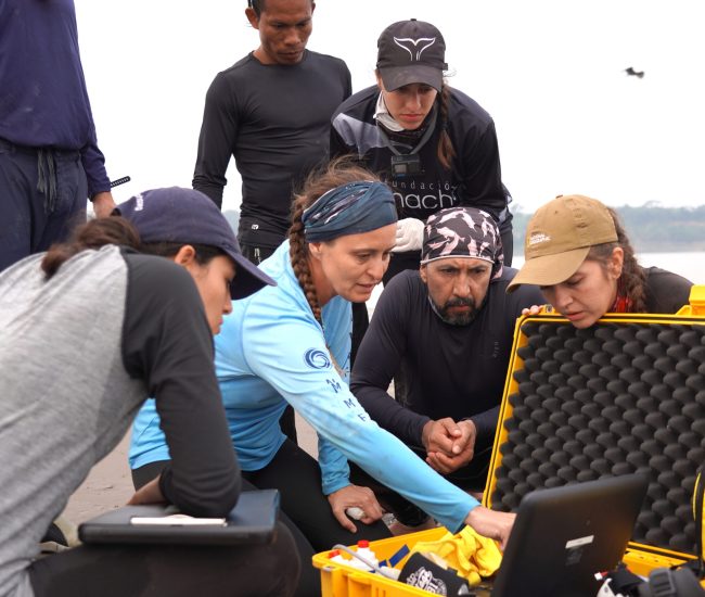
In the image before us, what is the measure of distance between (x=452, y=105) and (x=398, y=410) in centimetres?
121

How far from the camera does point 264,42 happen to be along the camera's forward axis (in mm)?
4227

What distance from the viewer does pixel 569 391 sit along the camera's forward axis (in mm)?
2863

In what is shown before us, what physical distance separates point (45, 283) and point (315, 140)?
248cm

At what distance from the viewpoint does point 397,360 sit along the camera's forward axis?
11.5 ft

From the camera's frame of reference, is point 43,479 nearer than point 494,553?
Yes

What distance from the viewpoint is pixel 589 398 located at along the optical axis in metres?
2.83

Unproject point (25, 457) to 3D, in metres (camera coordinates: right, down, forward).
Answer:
(-0.59, 0.29, 1.85)

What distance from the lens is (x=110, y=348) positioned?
1.87 meters

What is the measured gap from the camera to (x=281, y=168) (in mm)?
4270

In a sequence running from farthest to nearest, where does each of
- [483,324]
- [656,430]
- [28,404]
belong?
[483,324] → [656,430] → [28,404]

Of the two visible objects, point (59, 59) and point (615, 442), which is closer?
point (615, 442)

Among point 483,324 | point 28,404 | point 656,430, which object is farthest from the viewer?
point 483,324

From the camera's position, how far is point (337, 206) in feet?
9.27

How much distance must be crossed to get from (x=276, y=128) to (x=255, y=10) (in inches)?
18.9

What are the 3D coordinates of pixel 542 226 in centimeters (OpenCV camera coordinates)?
(53, -20, 287)

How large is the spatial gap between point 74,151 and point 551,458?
1956 millimetres

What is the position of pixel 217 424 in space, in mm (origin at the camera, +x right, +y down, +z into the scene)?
(-252, 236, 1911)

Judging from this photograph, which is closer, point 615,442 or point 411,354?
point 615,442

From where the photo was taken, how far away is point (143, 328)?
6.12 ft

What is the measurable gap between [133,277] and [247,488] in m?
1.21

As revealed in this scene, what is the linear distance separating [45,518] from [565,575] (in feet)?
3.64

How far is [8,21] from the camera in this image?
3.40 m
